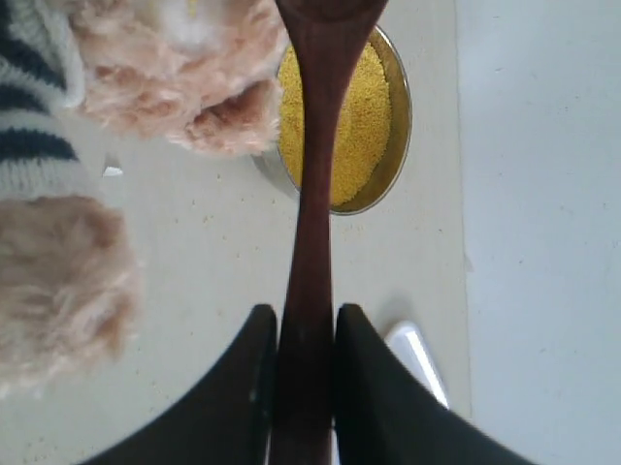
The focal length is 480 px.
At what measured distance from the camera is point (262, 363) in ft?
0.29

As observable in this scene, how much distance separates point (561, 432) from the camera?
531mm

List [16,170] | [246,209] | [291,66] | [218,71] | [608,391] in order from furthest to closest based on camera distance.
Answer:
[608,391] > [246,209] > [291,66] > [218,71] > [16,170]

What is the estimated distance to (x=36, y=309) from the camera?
0.329 ft

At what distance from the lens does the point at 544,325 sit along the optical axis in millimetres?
522

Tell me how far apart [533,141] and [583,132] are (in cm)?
4.8

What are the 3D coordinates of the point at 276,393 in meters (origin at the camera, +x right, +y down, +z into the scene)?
(-0.007, 0.037, 0.097)

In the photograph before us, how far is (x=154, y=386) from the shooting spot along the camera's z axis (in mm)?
314

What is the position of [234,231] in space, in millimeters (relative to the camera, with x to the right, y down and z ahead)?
(-54, 14, 349)

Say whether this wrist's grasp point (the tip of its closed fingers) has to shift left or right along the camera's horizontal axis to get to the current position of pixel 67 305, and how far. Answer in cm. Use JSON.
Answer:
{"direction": "left", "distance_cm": 5.1}

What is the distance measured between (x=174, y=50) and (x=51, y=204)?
0.07 metres

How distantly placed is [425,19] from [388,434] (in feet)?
1.64

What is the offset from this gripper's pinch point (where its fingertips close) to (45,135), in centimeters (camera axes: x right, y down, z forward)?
(-7.2, -5.3, 1.2)

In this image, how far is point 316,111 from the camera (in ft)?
0.38

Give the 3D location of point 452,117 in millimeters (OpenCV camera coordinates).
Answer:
(163, -107, 543)

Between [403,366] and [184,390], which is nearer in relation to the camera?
[403,366]

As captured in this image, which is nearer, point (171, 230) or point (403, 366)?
point (403, 366)

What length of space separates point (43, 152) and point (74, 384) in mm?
202

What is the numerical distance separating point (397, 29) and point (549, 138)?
0.18 m

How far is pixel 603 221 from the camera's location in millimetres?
456

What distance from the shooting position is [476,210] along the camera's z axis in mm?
556

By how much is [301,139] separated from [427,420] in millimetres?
271

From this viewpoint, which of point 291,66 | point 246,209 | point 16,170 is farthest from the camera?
point 246,209

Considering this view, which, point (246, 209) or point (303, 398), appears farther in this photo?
point (246, 209)

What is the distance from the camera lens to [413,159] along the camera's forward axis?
496mm

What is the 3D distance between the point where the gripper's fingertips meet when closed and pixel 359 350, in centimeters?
3.0

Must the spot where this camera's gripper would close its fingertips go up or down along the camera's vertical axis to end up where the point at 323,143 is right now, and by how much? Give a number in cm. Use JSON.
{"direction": "up", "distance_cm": 4.8}
